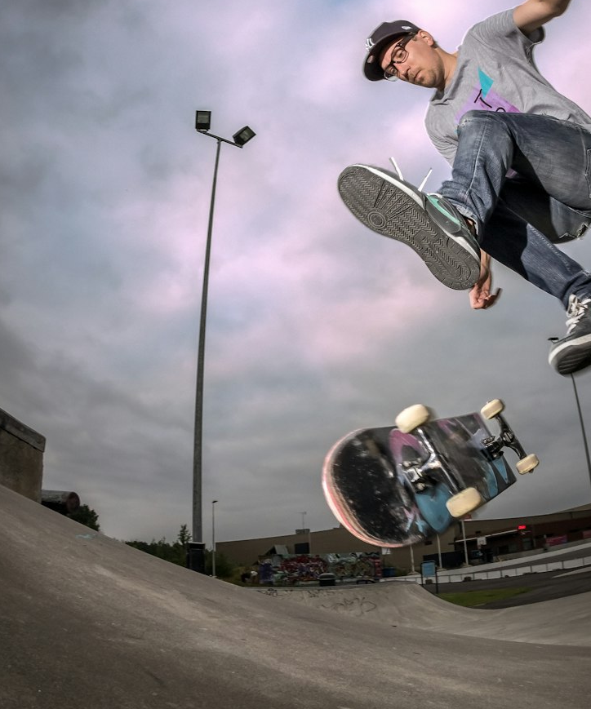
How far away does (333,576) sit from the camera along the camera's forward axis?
131 ft

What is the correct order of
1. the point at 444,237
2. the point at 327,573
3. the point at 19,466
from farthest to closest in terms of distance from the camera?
the point at 327,573
the point at 19,466
the point at 444,237

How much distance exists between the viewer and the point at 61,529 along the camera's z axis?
5030mm

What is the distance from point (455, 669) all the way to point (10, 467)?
6.13 m

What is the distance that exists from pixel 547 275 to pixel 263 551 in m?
58.1

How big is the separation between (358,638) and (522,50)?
3.26 meters

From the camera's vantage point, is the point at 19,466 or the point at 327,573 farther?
the point at 327,573

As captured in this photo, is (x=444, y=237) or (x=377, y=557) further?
(x=377, y=557)

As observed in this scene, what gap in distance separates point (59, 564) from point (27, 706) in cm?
193

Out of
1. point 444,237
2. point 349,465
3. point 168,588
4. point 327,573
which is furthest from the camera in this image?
point 327,573

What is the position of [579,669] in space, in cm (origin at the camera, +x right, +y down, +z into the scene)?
(154, 170, 347)

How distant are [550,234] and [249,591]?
13.4 feet

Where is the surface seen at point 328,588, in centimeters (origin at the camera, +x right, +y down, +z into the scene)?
(91, 619, 1737)

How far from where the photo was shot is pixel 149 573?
14.5 ft

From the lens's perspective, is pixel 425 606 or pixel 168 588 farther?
pixel 425 606

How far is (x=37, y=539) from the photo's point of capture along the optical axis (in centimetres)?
395

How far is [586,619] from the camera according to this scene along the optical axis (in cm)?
965

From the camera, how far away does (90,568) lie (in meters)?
3.75

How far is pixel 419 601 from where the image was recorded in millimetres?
14740

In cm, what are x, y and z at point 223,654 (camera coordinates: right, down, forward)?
(-29, 121, 269)

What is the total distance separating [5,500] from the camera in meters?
4.98

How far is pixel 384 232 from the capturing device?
274 cm

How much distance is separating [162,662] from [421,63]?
9.22ft
